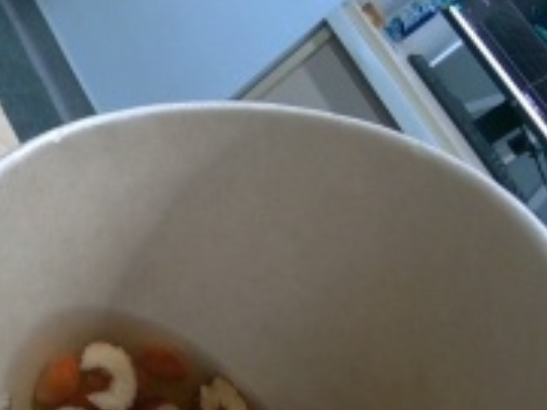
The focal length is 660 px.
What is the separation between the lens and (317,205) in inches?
4.31

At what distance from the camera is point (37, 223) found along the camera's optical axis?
8.9 cm

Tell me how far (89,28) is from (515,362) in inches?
66.29

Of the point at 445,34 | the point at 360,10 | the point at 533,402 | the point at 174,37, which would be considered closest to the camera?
the point at 533,402

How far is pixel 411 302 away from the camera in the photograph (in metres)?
0.100

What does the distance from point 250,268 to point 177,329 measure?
0.062 feet

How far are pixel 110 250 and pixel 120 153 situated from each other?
1.8 centimetres

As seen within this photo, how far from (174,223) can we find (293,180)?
2.2cm

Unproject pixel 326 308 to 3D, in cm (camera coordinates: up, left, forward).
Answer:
(-1.8, -0.9, 11.6)

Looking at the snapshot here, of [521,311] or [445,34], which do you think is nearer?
[521,311]

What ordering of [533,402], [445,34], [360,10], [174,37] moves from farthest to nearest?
[445,34] > [174,37] > [360,10] > [533,402]

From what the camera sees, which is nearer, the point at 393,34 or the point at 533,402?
the point at 533,402

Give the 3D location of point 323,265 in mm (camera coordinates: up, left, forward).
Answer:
(-10, -8, 114)

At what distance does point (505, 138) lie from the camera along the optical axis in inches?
72.90

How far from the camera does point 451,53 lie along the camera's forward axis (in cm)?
190.8

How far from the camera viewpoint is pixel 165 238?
0.373 ft

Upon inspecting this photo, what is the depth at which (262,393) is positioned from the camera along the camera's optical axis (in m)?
0.129

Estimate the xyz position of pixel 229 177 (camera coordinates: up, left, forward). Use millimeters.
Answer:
(4, 8, 110)

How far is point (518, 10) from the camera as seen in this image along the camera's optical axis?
166.5cm

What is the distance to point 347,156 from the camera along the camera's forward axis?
10.2cm

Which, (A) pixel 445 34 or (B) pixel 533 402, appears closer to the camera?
(B) pixel 533 402

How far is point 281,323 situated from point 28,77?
5.445 feet

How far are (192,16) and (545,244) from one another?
1.525 metres
